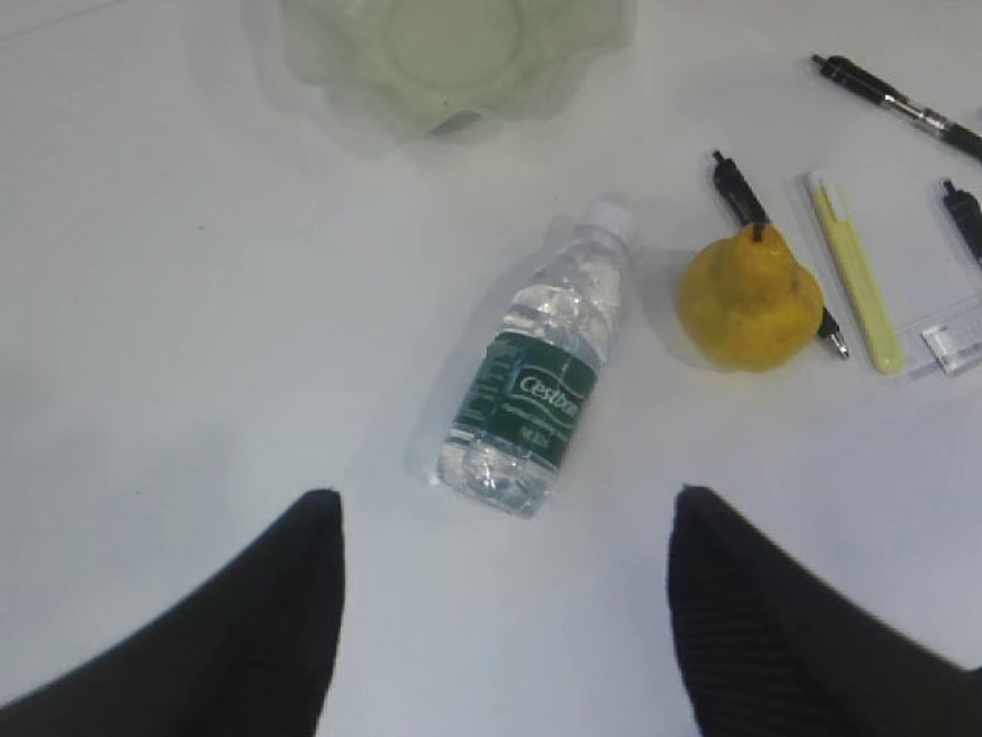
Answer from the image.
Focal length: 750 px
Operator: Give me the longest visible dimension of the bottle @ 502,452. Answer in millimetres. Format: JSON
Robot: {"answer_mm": 178}
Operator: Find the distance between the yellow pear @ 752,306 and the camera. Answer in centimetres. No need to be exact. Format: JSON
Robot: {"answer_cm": 38}
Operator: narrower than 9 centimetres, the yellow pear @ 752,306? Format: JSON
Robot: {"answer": true}
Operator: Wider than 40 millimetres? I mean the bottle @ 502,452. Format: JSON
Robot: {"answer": true}
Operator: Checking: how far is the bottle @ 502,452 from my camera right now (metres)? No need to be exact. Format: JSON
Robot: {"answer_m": 0.37}
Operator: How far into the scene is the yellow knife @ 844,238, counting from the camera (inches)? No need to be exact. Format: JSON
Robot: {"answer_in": 17}
